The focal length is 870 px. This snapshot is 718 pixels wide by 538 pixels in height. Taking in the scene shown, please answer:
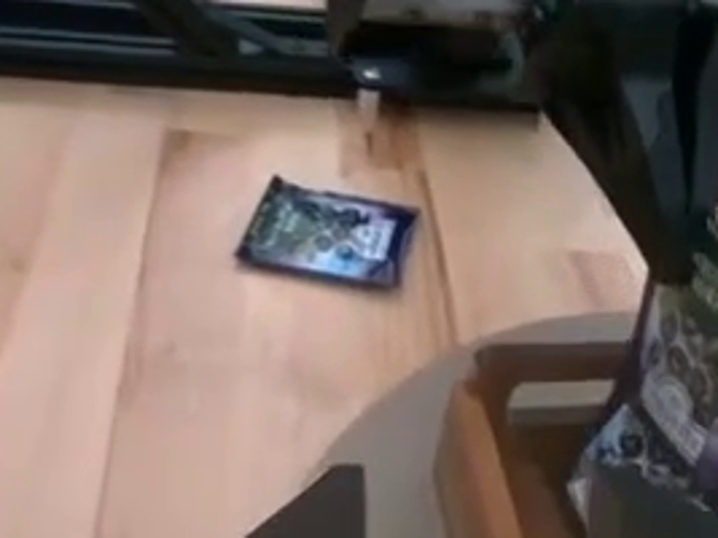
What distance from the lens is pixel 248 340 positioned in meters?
0.365

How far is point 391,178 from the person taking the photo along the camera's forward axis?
466 millimetres

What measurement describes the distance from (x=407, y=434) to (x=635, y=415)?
100 millimetres

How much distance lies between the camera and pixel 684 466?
241 mm

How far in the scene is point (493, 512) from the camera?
25.0cm

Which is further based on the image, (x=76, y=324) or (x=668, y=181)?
(x=76, y=324)

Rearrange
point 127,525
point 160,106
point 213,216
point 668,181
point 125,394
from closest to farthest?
point 668,181 < point 127,525 < point 125,394 < point 213,216 < point 160,106

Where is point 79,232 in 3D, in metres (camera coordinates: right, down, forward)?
(-0.126, -0.016, 0.407)

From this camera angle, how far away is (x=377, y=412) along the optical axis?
34.1 cm

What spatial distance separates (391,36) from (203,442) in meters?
0.161

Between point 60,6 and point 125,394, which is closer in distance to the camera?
point 125,394

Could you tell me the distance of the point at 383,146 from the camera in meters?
0.488

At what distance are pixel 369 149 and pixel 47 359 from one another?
213 mm

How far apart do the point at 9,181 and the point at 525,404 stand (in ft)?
0.900

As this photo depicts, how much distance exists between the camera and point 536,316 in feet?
1.294

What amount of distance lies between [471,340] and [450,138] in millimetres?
163

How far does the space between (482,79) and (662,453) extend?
1.025 feet

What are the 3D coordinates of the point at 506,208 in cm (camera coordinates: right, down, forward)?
(7.7, -3.1, 45.5)

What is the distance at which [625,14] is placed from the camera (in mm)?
236

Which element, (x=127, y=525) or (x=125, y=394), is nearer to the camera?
(x=127, y=525)

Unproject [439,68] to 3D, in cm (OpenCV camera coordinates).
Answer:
(4.7, -11.3, 51.0)

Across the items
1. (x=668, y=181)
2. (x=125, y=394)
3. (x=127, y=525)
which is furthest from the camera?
(x=125, y=394)

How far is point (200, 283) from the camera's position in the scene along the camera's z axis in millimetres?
388
